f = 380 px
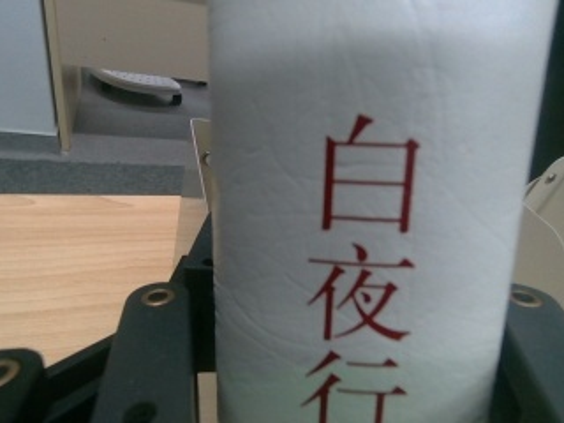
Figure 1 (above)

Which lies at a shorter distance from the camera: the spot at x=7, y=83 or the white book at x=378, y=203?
The white book at x=378, y=203.
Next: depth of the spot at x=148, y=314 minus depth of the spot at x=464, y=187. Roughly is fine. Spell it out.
Twenty-one millimetres.
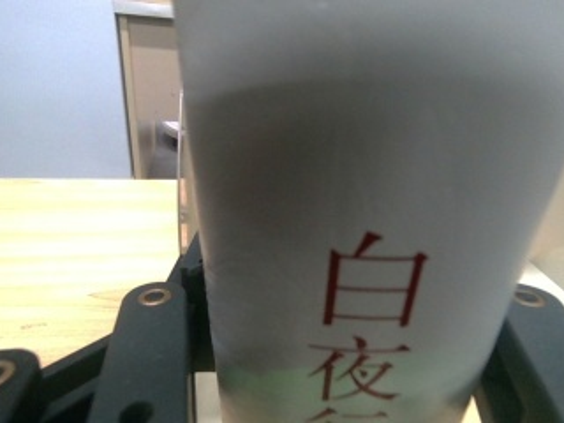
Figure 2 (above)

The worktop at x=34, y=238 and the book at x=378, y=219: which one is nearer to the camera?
The book.
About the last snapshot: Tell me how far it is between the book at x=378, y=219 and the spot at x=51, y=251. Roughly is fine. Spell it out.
Three hundred eighteen millimetres.
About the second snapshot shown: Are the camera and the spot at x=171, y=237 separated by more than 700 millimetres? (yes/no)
No.
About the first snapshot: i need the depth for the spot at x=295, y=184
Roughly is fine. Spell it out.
Fifty-two millimetres.
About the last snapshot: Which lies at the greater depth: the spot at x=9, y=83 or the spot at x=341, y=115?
The spot at x=9, y=83.
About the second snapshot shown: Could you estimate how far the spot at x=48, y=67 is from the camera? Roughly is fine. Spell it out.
One thousand two hundred six millimetres.
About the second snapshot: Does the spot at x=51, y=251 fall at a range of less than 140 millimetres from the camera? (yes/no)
No.
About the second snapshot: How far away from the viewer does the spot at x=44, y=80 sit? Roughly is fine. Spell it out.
One thousand two hundred eighteen millimetres.
